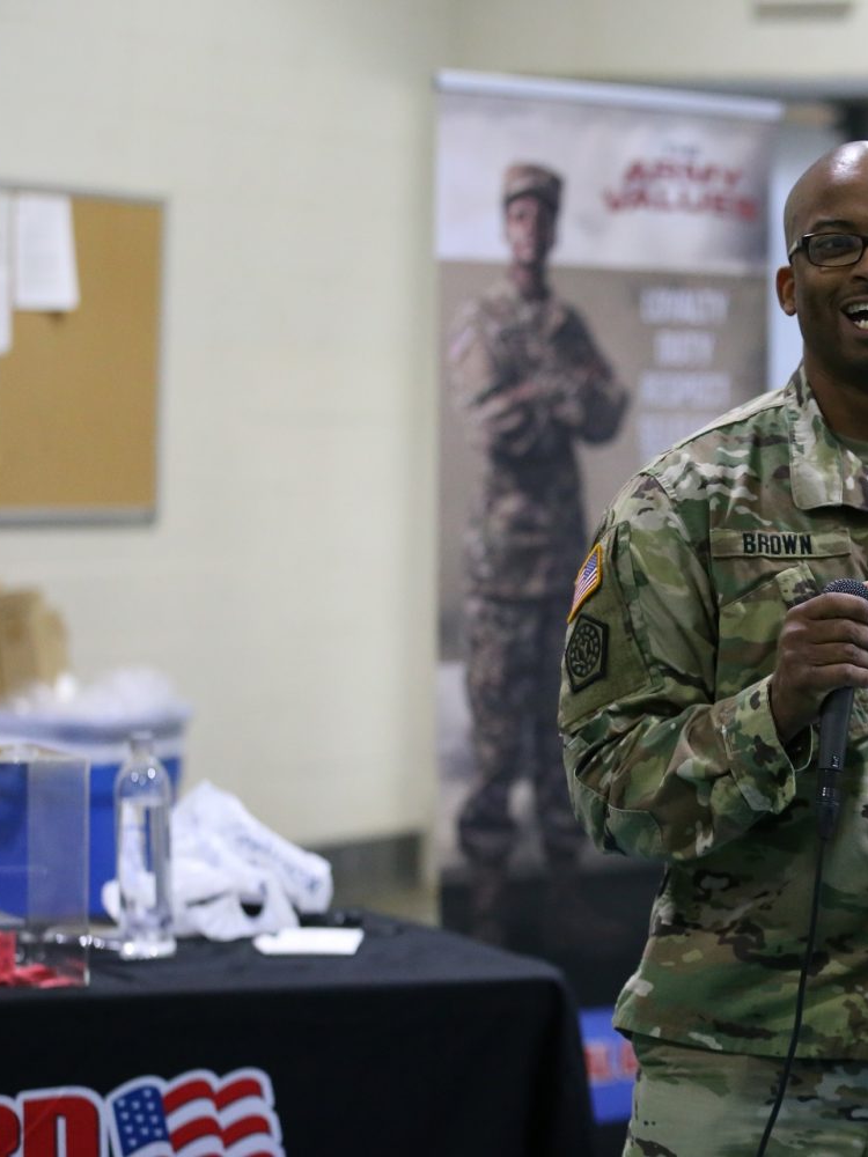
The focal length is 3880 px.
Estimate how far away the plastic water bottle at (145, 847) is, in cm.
490.2
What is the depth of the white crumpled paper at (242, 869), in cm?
514.5
